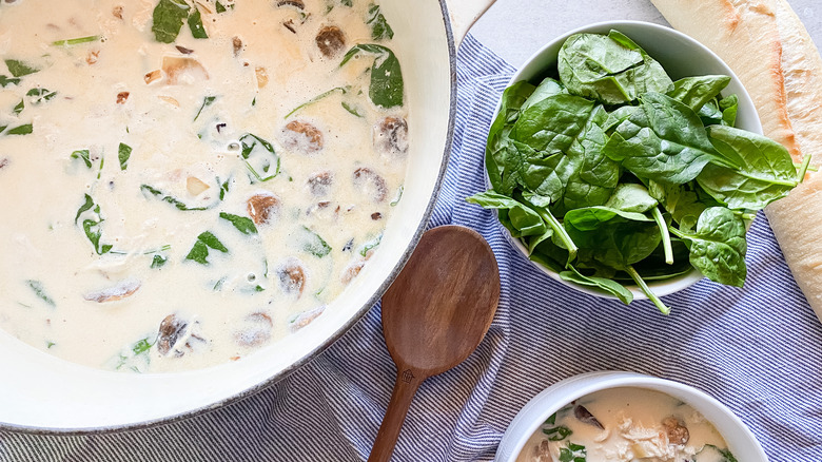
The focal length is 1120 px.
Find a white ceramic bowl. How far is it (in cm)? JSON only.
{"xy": [677, 68], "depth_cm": 64.0}
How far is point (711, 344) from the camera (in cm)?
67.2
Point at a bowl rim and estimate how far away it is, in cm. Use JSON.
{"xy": [531, 73], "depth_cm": 62.9}
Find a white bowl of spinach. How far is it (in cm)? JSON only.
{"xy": [632, 164], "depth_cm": 58.8}
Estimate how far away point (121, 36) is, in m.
0.60
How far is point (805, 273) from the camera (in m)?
0.66
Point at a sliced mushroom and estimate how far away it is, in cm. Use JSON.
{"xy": [114, 292], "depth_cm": 58.2}
